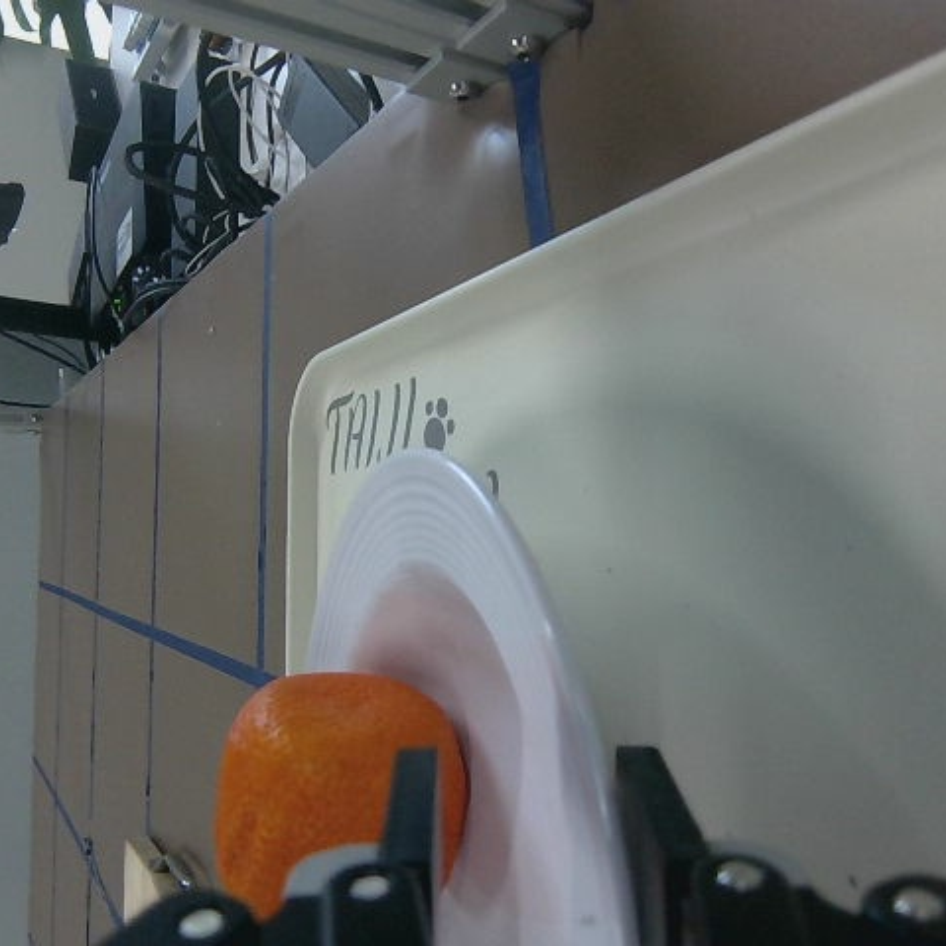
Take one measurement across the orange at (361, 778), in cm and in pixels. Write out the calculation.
True size ≈ 6.1 cm
Edge pixels: (216, 810), (462, 757)
Size in pixels = sqrt((462 - 216)^2 + (810 - 757)^2) = 252 px
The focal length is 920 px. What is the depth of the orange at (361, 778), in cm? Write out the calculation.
Distance from the camera = focal length * true size / size in pixels = 920 * 6.1 / 252 = 22.3 cm
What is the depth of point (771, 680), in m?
0.185
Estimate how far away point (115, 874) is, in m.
0.760
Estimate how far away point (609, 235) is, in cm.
22.7
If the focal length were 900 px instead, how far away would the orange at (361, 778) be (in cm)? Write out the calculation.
Distance from the camera = focal length * true size / size in pixels = 900 * 6.1 / 252 = 21.8 cm
